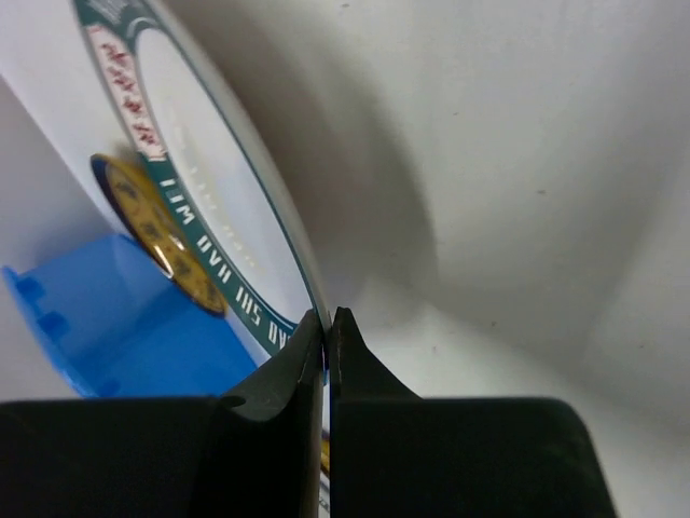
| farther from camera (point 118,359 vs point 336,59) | Point 118,359. |
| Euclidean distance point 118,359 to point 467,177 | 0.339 m. |
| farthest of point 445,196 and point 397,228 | Point 397,228. |
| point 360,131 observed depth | 0.121 m. |
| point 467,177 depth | 0.106 m. |
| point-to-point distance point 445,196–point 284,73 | 0.061 m. |
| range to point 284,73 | 0.127 m. |
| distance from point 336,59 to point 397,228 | 0.053 m. |
